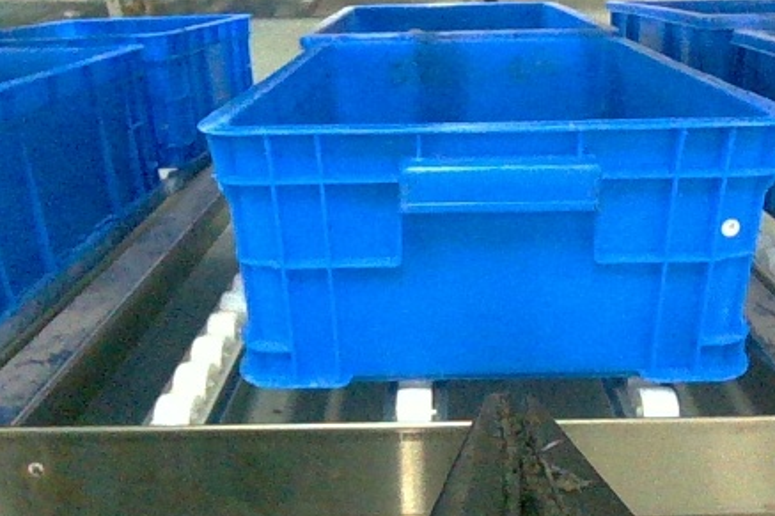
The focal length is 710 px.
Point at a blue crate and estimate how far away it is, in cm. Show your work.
Pixel: (497, 204)
Edge pixels: (232, 213), (761, 203)
Size in the image = √((761 − 232)² + (213 − 203)²) = 529 px
Physical size ≈ 29.0 cm
Depth = focal length × physical size ÷ size in the image = 710 × 29.0 ÷ 529 = 38.9 cm
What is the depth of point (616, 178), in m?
0.372
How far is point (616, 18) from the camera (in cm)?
112.9
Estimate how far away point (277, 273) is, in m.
0.400
